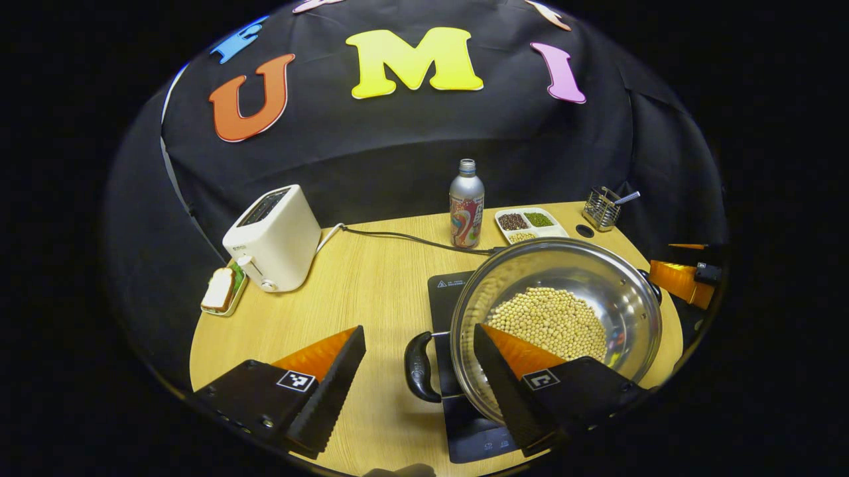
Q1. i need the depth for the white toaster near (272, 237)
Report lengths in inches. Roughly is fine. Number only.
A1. 12

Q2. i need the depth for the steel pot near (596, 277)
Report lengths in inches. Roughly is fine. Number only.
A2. 8

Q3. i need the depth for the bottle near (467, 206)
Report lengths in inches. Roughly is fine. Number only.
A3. 14

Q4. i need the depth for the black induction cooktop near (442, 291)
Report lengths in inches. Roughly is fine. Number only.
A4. 11

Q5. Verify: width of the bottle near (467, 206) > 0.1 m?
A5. No.

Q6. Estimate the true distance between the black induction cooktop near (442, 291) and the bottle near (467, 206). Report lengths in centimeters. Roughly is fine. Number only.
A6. 16

